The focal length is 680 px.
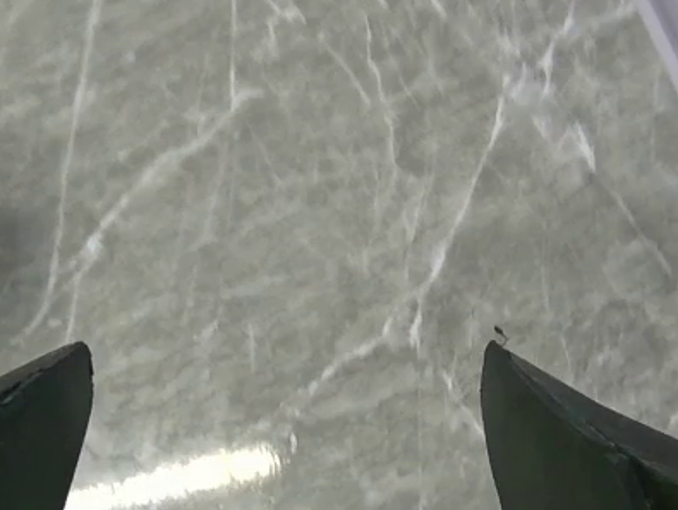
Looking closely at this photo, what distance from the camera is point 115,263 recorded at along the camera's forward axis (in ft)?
1.400

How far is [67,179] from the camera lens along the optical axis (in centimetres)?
45.6

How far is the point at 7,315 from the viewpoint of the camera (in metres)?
0.429

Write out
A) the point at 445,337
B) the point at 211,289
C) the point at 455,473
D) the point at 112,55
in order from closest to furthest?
the point at 455,473, the point at 445,337, the point at 211,289, the point at 112,55

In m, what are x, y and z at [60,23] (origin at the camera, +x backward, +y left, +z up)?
(-0.504, 0.210, 0.175)

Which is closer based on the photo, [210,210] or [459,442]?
[459,442]

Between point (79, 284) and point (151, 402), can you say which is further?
point (79, 284)

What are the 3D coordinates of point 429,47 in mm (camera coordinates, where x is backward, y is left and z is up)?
(-438, -57, 132)

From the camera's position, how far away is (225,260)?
413 millimetres

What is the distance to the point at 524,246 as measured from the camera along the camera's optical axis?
38.3 centimetres

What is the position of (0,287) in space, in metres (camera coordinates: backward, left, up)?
(-0.437, 0.225, -0.022)

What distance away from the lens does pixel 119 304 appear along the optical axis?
416 millimetres

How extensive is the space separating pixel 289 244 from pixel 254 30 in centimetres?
16.2

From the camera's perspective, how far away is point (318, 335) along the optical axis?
0.387 meters

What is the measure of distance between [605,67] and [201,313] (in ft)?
0.924

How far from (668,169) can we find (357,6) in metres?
0.221

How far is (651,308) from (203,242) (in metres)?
0.258

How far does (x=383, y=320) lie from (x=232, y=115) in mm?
173

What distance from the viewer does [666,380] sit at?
0.347 m

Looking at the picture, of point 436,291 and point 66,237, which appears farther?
point 66,237

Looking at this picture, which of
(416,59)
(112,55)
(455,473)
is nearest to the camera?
(455,473)

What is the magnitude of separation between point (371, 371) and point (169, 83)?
0.807ft

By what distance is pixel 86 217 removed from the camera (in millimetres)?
443
